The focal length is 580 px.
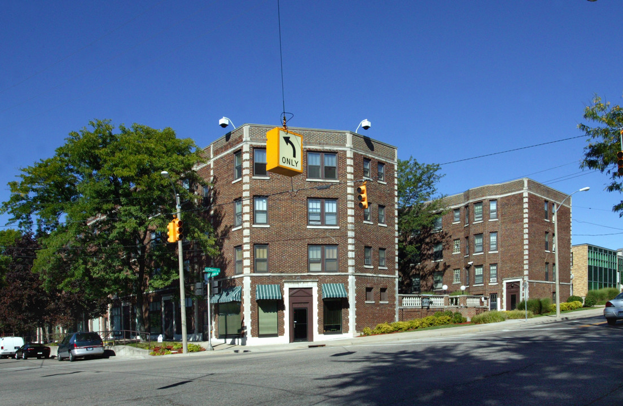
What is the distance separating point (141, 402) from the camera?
12.2 m

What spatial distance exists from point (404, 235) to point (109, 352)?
30.3 m

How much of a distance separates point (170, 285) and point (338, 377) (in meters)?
32.8

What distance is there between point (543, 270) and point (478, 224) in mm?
7292

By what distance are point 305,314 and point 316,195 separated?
7619mm

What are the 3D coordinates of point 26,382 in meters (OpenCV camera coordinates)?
(-9.20, 5.78, 18.81)

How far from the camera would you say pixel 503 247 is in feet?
180

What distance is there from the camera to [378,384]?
1251 cm

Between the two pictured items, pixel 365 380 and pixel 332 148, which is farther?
pixel 332 148

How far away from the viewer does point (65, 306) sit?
1927 inches

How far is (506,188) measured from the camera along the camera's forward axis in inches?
2173

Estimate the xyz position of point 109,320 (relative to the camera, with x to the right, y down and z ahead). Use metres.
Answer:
(-20.32, 11.80, 58.78)

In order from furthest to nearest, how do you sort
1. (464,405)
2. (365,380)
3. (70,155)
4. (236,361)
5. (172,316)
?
1. (172,316)
2. (70,155)
3. (236,361)
4. (365,380)
5. (464,405)

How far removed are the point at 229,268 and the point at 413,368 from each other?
2462cm

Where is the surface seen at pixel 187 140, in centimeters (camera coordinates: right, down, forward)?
(-803, -406, 3766)

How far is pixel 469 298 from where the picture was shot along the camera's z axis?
144 feet

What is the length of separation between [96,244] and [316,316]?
47.8 feet

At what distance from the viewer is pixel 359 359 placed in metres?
17.8

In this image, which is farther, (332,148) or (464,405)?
(332,148)

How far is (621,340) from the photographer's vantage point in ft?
61.9

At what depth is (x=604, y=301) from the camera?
54.7m

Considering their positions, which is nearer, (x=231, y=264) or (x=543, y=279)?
(x=231, y=264)

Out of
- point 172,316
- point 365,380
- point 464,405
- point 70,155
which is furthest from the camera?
point 172,316
